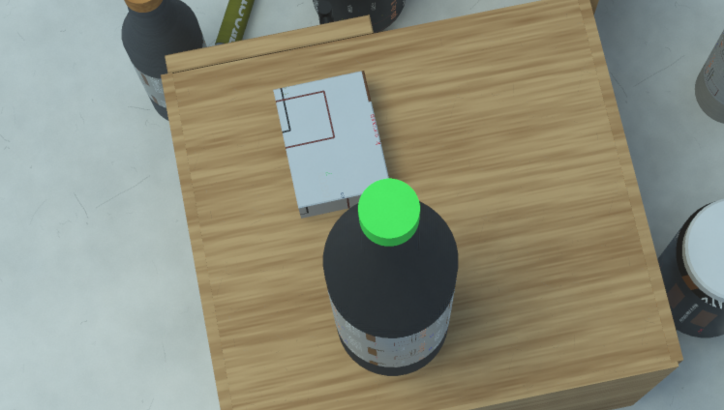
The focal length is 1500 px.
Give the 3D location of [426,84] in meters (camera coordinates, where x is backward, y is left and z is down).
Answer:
(-1.062, -0.045, -0.085)

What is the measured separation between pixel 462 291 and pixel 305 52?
0.205 meters

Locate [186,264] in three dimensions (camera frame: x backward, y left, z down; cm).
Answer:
(-124.7, 14.6, 4.9)

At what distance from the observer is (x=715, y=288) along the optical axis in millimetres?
1085

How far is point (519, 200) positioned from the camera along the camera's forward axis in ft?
3.406

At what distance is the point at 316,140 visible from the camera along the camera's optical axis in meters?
1.022

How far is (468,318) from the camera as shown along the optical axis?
1018mm

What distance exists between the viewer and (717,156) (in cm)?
125.9

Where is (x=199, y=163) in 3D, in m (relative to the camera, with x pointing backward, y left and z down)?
(-1.051, 0.113, -0.029)

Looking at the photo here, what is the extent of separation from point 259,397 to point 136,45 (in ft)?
0.968

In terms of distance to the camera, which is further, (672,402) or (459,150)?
(672,402)

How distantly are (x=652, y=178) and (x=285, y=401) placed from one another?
0.415 m

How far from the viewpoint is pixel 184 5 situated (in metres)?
1.146

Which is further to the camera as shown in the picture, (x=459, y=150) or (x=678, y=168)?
(x=678, y=168)

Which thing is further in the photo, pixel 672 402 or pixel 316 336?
pixel 672 402

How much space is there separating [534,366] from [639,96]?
35.4cm

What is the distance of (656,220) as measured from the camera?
1246mm

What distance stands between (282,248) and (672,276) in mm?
308

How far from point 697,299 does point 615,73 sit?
9.87 inches

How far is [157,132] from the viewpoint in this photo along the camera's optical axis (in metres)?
1.277

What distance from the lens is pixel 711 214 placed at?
1.099 metres
